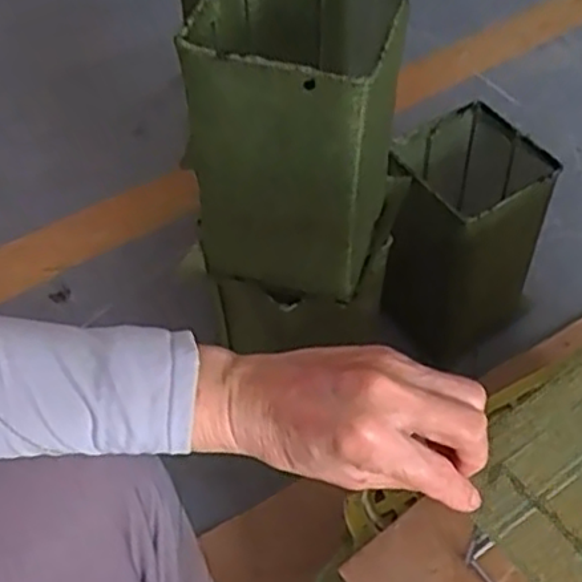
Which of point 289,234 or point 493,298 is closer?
point 289,234

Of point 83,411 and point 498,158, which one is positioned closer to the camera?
point 83,411

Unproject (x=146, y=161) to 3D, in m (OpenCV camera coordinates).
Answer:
(-0.234, -0.211, 1.360)

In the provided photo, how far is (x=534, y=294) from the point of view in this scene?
42.42 inches

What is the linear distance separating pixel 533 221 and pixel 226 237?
14.23 inches

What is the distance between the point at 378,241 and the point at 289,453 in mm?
431

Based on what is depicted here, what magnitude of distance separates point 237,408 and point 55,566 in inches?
4.32

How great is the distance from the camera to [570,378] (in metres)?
0.401

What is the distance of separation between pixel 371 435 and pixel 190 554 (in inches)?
7.61

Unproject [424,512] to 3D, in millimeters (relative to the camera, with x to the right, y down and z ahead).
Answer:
(88, 146, 519)

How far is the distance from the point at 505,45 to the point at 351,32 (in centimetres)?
78.8

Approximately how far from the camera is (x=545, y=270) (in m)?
1.090

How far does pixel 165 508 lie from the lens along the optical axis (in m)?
0.427

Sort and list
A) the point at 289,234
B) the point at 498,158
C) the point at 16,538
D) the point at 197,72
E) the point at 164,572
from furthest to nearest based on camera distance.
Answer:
the point at 498,158
the point at 289,234
the point at 197,72
the point at 164,572
the point at 16,538

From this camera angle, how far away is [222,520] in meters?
0.889

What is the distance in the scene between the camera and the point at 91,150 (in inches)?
51.77

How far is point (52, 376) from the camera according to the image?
0.373m

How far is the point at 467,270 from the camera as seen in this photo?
86.8 centimetres

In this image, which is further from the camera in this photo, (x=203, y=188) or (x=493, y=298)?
(x=493, y=298)

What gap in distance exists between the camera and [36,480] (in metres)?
0.377

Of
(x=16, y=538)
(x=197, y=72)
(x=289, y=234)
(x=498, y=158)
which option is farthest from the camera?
(x=498, y=158)

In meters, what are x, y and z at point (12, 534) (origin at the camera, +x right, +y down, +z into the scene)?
(-0.125, 0.110, 0.368)

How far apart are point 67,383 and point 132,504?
73mm
